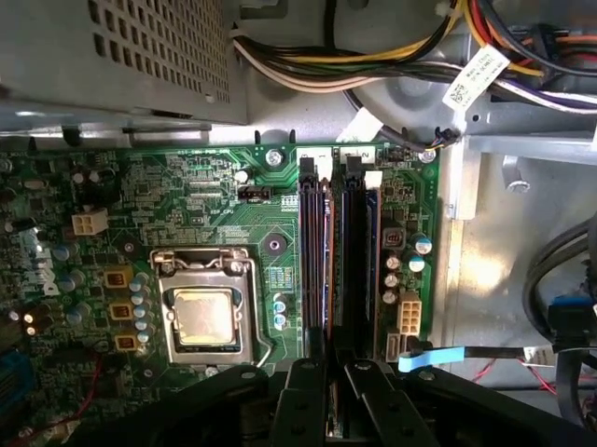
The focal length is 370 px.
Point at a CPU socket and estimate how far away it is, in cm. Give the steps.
Pixel: (208, 291)
Endpoints: (163, 315), (254, 298)
Size in pixels = √((254 - 163)² + (315 - 298)²) = 93 px
Physical size ≈ 4.9 cm
Depth = focal length × physical size / size in pixels = 370 × 4.9 / 93 = 19.5 cm
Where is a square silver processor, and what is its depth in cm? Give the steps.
Pixel: (203, 311)
Endpoints: (176, 317), (233, 317)
Size in pixels = 233 - 176 = 57 px
Physical size ≈ 3.0 cm
Depth = focal length × physical size / size in pixels = 370 × 3.0 / 57 = 19.5 cm
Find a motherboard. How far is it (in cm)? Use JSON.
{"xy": [160, 267], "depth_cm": 18.9}
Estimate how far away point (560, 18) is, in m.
0.150
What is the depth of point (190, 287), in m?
0.190
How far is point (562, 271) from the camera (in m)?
0.205
